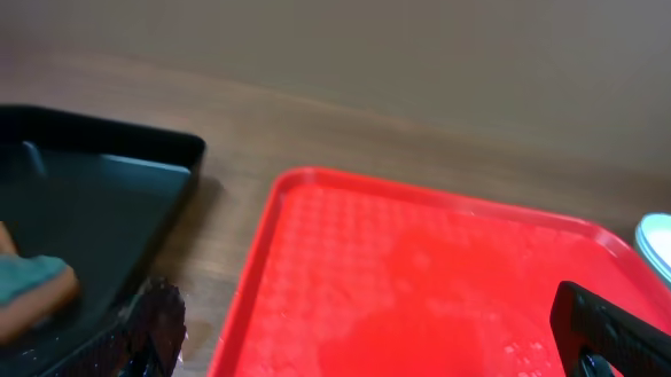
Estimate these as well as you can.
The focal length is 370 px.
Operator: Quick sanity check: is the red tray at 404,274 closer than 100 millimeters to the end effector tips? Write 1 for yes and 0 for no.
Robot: 0
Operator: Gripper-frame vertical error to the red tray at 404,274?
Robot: 152 millimeters down
